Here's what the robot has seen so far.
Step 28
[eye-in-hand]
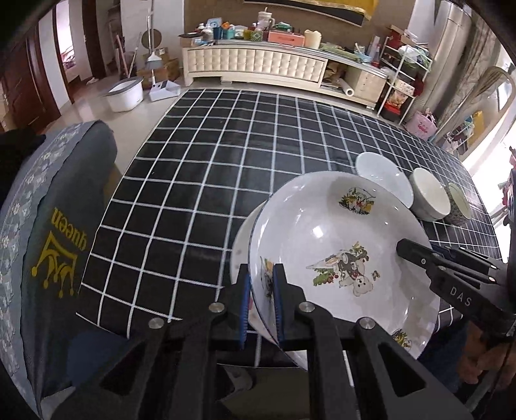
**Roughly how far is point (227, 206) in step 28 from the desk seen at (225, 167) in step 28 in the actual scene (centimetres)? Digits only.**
7.2

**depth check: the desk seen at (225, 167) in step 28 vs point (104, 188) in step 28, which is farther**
point (104, 188) in step 28

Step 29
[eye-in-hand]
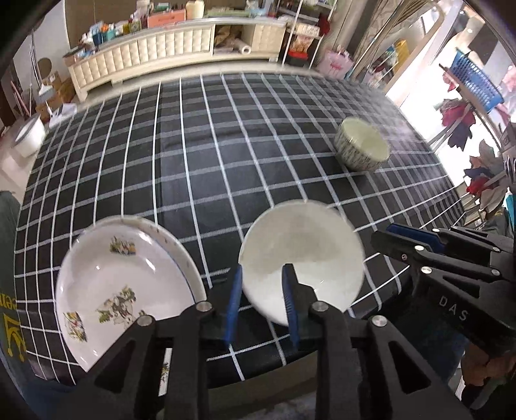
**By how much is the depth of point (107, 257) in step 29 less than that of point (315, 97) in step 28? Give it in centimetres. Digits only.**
124.3

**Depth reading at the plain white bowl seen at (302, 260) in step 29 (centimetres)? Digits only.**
19.8

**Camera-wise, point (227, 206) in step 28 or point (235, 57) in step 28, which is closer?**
point (227, 206) in step 28

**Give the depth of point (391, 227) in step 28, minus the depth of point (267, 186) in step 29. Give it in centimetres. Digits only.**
-10.6

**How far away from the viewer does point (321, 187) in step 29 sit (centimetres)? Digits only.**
29.4

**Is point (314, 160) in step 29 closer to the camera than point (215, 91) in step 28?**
Yes

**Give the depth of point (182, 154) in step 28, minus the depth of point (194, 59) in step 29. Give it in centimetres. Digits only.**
-80.0

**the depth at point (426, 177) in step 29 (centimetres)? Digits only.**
38.6

